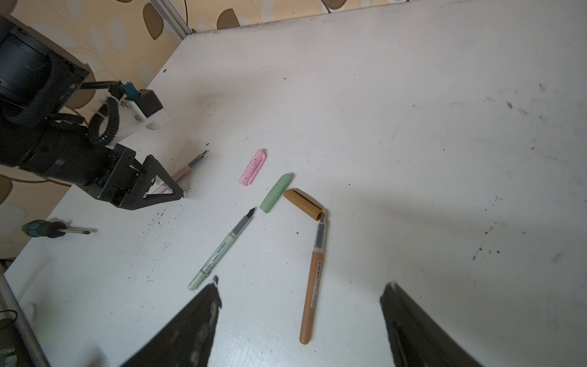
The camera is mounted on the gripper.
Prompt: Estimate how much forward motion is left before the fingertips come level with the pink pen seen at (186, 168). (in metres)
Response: 0.277 m

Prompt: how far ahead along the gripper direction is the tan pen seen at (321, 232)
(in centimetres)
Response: 12.3 cm

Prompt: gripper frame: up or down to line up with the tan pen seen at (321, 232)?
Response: Down

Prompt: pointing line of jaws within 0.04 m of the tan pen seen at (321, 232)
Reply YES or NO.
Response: NO

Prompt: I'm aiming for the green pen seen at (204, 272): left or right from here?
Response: Left

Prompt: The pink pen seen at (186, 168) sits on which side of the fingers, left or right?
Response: Left

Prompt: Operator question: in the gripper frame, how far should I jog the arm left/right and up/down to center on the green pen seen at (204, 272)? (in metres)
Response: 0.121 m left / 0.133 m down

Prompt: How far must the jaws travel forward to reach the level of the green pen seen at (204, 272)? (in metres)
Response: 0.125 m

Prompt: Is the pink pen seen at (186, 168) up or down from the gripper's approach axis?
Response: Down

